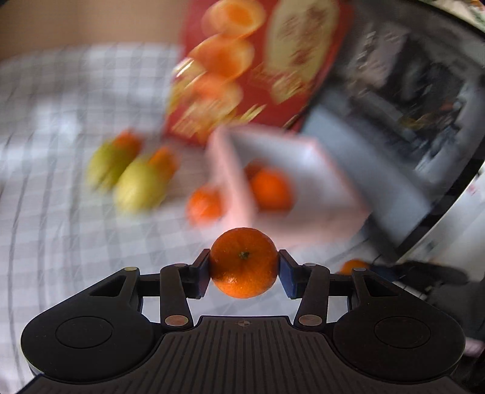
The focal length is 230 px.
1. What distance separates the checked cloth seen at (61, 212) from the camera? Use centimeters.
22.3 centimeters
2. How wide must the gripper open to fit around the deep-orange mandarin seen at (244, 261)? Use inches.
1.5 inches
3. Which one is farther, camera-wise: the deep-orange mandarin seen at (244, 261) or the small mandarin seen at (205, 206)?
the small mandarin
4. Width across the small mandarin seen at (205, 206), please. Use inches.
1.7 inches
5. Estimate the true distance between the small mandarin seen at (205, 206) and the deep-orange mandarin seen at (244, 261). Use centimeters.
15.1 centimeters
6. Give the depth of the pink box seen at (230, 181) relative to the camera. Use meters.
0.284 meters
